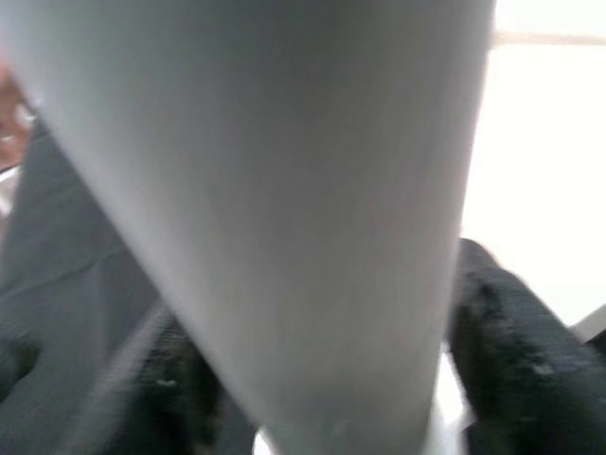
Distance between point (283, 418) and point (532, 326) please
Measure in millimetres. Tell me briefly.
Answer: Around 42 millimetres, point to point.
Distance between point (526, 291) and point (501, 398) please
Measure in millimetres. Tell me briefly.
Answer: Around 18 millimetres, point to point.
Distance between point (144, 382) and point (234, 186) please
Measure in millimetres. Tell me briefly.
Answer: Around 37 millimetres, point to point.
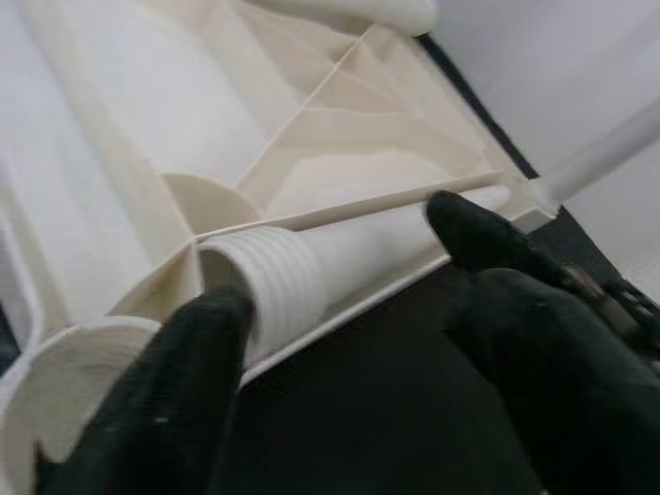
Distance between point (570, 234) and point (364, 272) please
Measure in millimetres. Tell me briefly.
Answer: Around 489 millimetres, point to point.
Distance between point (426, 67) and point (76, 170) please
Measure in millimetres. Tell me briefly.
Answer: Around 399 millimetres, point to point.
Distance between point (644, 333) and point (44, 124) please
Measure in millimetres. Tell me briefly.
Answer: Around 261 millimetres, point to point.
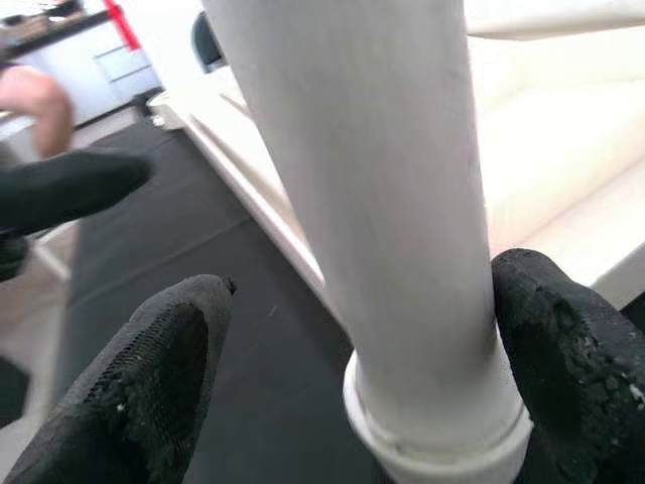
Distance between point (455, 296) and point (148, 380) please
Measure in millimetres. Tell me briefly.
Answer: Around 55 millimetres, point to point.
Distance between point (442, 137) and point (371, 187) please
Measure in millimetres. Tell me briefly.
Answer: Around 13 millimetres, point to point.
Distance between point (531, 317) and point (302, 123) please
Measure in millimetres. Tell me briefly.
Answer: Around 53 millimetres, point to point.
